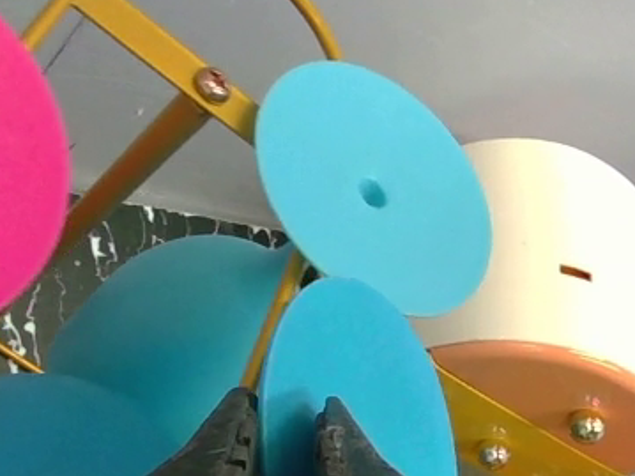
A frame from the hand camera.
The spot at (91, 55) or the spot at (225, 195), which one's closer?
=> the spot at (91, 55)
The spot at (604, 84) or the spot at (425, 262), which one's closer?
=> the spot at (425, 262)
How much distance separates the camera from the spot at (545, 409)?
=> 479mm
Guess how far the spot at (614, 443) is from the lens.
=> 505mm
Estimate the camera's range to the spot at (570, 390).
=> 459mm
